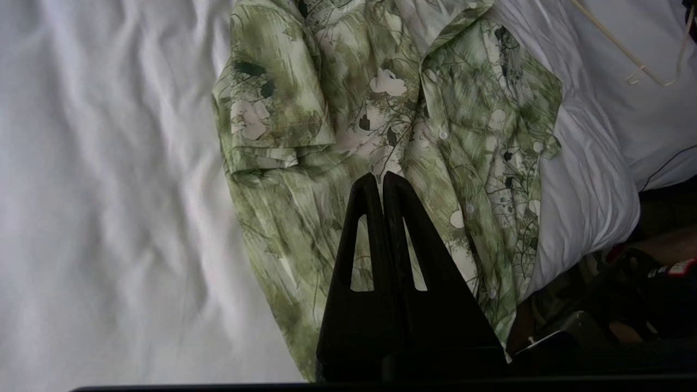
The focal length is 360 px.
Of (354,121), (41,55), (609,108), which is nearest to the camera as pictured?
(41,55)

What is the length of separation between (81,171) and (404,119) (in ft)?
1.064

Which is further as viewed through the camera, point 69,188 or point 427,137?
point 427,137

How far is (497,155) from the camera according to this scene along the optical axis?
50.7 centimetres

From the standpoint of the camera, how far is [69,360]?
252 millimetres

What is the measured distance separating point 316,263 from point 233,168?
11.7 centimetres

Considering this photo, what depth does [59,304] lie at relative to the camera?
256 mm

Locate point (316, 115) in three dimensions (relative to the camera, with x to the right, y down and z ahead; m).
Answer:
(-0.032, -0.088, 0.361)

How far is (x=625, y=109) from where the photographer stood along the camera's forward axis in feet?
3.417

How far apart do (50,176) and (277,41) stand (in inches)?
9.54

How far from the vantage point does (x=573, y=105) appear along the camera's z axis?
0.622m

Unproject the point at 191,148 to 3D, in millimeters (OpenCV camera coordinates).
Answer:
(-150, -50, 337)

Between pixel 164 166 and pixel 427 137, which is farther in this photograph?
pixel 427 137

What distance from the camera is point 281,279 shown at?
1.054 ft

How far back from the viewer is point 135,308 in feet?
0.910

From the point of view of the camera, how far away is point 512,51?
57.7cm

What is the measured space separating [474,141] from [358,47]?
0.203m

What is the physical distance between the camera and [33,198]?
0.267 metres

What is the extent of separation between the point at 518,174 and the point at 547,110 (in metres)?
0.156

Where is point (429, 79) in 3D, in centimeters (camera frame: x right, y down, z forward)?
(11.0, -16.3, 46.9)

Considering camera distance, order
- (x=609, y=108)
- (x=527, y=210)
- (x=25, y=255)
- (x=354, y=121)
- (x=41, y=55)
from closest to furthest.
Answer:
(x=25, y=255), (x=41, y=55), (x=354, y=121), (x=527, y=210), (x=609, y=108)

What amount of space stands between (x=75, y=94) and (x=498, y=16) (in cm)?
61.7

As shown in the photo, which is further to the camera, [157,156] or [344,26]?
[344,26]
